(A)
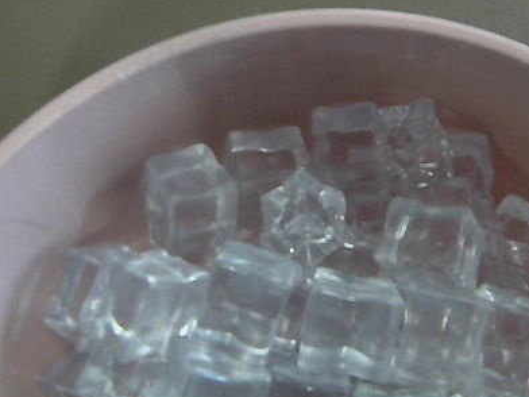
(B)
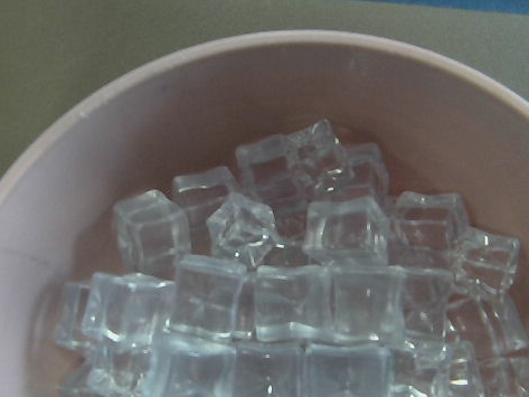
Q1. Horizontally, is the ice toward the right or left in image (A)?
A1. right

